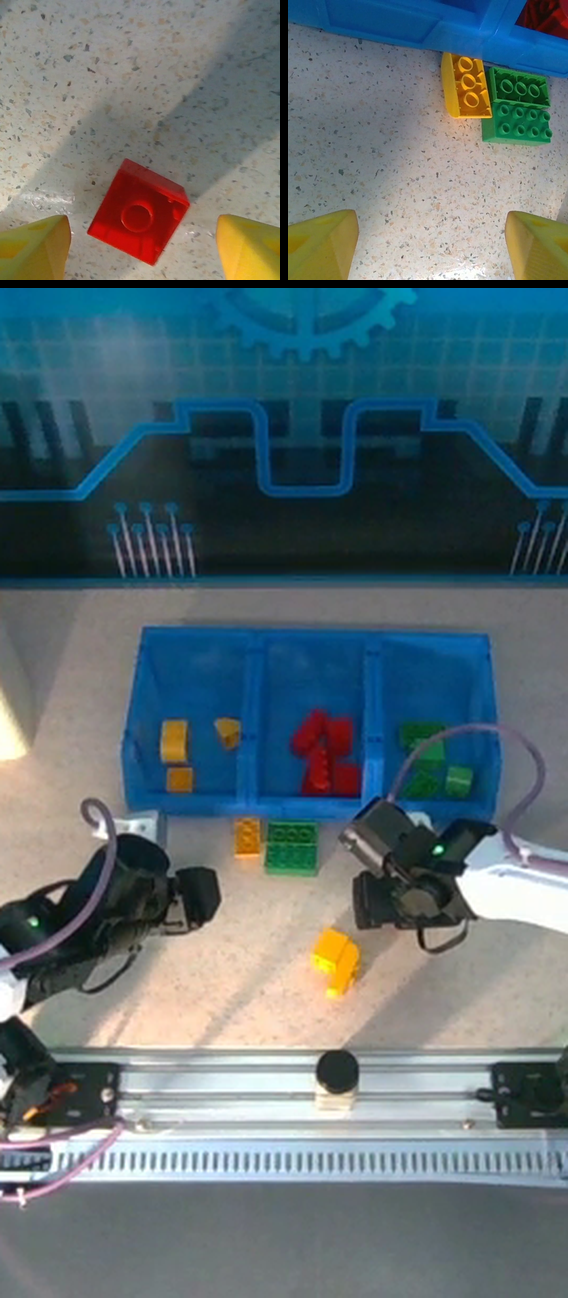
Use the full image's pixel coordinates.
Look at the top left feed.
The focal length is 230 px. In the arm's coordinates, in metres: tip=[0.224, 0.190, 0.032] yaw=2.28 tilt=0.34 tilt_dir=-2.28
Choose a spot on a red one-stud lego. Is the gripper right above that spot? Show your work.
Red one-stud lego: at (139, 211)
Going straight down, the gripper lands at: (143, 226)
Offset right in the picture ≈ -0.002 m
Offset up in the picture ≈ 0.006 m
Picture right, in the arm's axes = (cos(yaw), sin(yaw)) = (cos(2.28), sin(2.28)) = (-0.651, 0.759)
Picture up, in the arm's axes = (-sin(yaw), cos(yaw)) = (-0.759, -0.651)
Move = offset right * picture right + offset up * picture up = -0.002 * (-0.651, 0.759) + 0.006 * (-0.759, -0.651) = (-0.003, -0.005) m
New position = tip + move = (0.224, 0.190) + (-0.003, -0.005) = (0.221, 0.185) m
Distance to move = sqrt((-0.003)^2 + (-0.005)^2) = 0.006 m
Lined up (within 0.02 m)? 0.006 < 0.02, so yes
